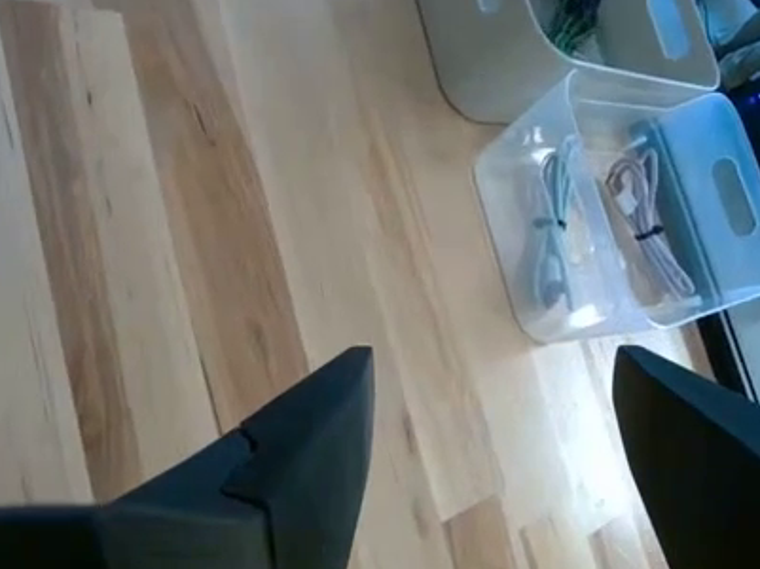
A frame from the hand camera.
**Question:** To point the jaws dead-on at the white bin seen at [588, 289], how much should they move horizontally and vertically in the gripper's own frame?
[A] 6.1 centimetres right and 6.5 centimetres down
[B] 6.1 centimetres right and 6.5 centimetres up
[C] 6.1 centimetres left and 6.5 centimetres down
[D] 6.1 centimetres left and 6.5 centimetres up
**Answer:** [A] 6.1 centimetres right and 6.5 centimetres down

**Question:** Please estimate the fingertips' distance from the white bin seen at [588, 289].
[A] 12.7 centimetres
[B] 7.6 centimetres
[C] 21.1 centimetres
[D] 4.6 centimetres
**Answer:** [C] 21.1 centimetres

